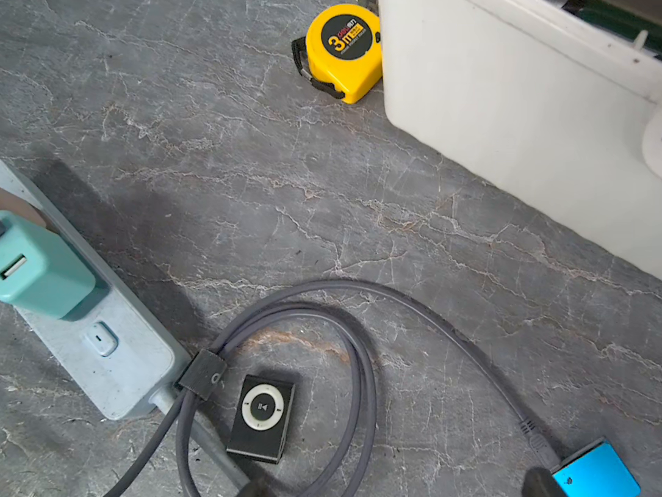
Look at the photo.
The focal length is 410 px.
What is the distance between the white wheel at (262, 408) and the teal adapter at (35, 275), measured point to point? Reply in plain English. -> Straight-line distance, the white wheel at (262, 408) to the teal adapter at (35, 275): 11.9 cm.
Checking: how far is the white wheel at (262, 408) from my camera right now? Answer in a sentence. -> The photo places the white wheel at (262, 408) at a depth of 22.8 cm.
Taking 9 cm as the threshold, is the teal adapter at (35, 275) beyond it from the camera? True or false? -> true
Find the distance between the white toolbox at (541, 116) and the camera. Answer in a sentence. -> Measured from the camera, the white toolbox at (541, 116) is 18.4 cm away.
Compute the depth of the surface at (34, 152) in camera coordinates. Answer in a sentence. -> From where the picture was taken, the surface at (34, 152) is about 31.7 cm away.
Checking: how far is the pale power strip at (118, 362) from my camera right now? Answer in a sentence. -> Measured from the camera, the pale power strip at (118, 362) is 23.0 cm away.
